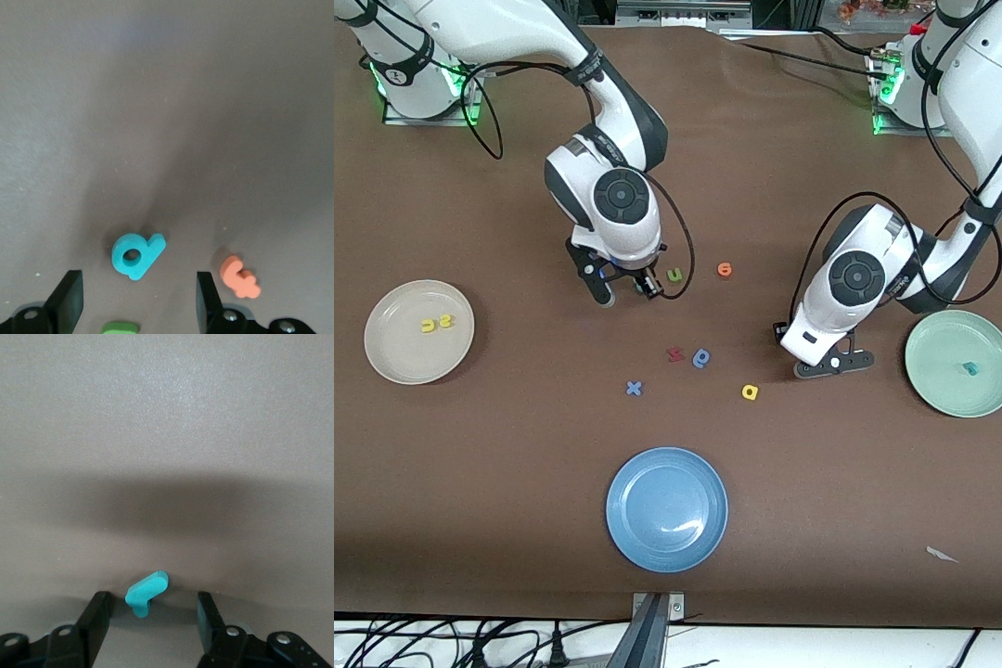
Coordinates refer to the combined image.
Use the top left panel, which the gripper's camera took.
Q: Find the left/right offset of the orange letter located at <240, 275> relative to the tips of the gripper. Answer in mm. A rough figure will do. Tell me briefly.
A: I'd say 62 mm to the right.
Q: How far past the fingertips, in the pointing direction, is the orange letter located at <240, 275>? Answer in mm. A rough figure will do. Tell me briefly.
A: 30 mm from the fingertips.
